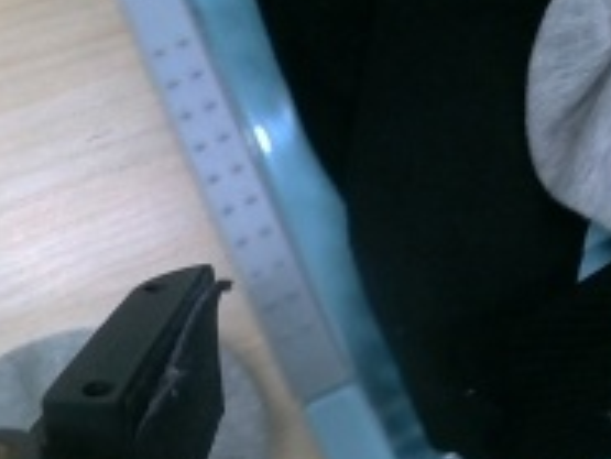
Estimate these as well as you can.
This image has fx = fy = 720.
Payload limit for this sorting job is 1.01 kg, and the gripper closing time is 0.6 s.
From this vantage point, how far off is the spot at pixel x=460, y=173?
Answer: 20.6 centimetres
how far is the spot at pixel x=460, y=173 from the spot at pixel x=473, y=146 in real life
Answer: 0.9 centimetres
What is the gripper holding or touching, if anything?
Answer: Nothing that can be seen
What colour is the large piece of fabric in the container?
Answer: The large piece of fabric is black.
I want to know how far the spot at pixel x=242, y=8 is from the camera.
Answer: 21.1 centimetres
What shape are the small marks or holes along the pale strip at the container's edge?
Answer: Small dots in rows
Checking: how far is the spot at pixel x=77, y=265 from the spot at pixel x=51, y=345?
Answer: 2.6 centimetres
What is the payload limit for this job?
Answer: 1.01 kg
